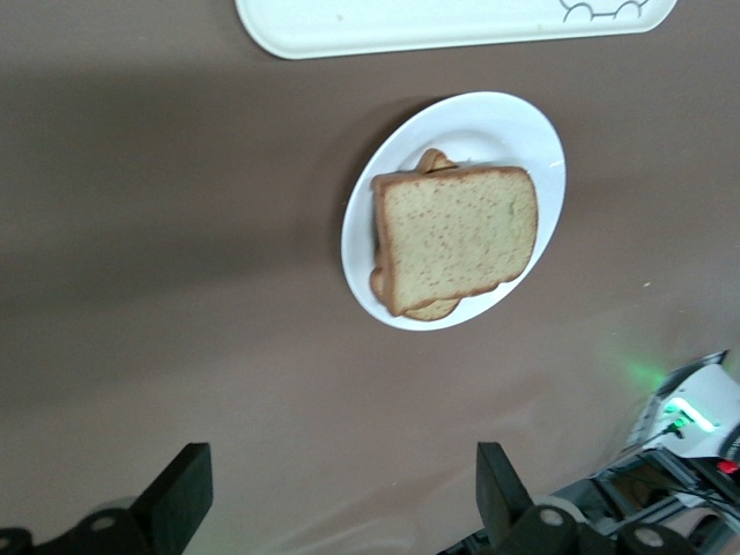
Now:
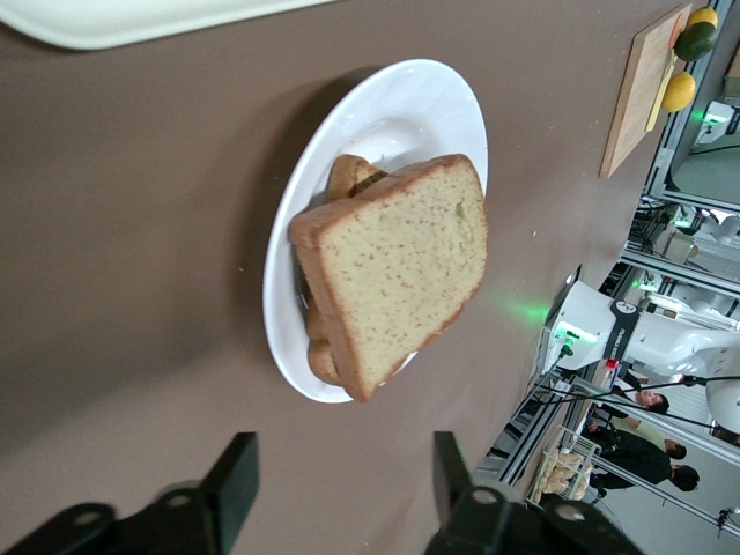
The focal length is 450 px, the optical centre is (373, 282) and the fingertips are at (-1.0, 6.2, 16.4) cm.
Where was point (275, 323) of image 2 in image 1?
[350, 243]
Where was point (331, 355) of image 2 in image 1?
[382, 277]
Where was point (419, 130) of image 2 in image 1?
[502, 146]
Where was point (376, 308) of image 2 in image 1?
[417, 251]
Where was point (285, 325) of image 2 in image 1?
[358, 249]
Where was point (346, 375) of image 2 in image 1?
[386, 292]
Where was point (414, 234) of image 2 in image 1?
[461, 211]
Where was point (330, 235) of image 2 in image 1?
[394, 189]
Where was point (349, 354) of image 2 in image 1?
[389, 276]
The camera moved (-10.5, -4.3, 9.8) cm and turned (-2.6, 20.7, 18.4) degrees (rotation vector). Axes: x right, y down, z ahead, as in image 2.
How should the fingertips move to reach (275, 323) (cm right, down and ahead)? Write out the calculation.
In image 1: (350, 243)
Lens distortion: small
With the camera's turn undone = (350, 243) rotated by (2.6, -20.7, -18.4) degrees = (162, 256)
Parallax in x = 162 - 275 = -113 px
Pixels from centre = 162 - 373 = -211 px
Depth = (focal length * move right - pixels from centre * move ahead) / parallax = (450 * (-10.5) - (-211) * 9.8) / (-113) = (-4725 - (-2067.8)) / (-113) = -2657.2 / (-113) = 23.5 cm
Right of the camera = (x - centre x) * depth / focal length = (275 - 373) * 23.5 / 450 = -5.1 cm
Down from the camera = (y - centre y) * depth / focal length = (323 - 282) * 23.5 / 450 = 2.1 cm
Offset = (right, down, depth) - fingertips = (-5.1, 2.1, 23.5) - (-1.0, 6.2, 16.4) = (-4.1, -4.1, 7.1) cm
Would closing now pinch that exact spot? no
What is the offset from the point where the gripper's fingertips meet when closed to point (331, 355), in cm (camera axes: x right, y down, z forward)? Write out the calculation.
In image 1: (382, 277)
Lens distortion: small
With the camera's turn undone = (382, 277) rotated by (2.6, -20.7, -18.4) degrees = (210, 280)
Parallax in x = 210 - 331 = -121 px
Pixels from centre = 210 - 373 = -163 px
Depth = (focal length * move right - pixels from centre * move ahead) / parallax = (450 * (-10.5) - (-163) * 9.8) / (-121) = (-4725 - (-1597.4)) / (-121) = -3127.6 / (-121) = 25.8 cm
Right of the camera = (x - centre x) * depth / focal length = (331 - 373) * 25.8 / 450 = -2.4 cm
Down from the camera = (y - centre y) * depth / focal length = (355 - 282) * 25.8 / 450 = 4.2 cm
Offset = (right, down, depth) - fingertips = (-2.4, 4.2, 25.8) - (-1.0, 6.2, 16.4) = (-1.4, -2.0, 9.4) cm
Would closing now pinch that exact spot? no
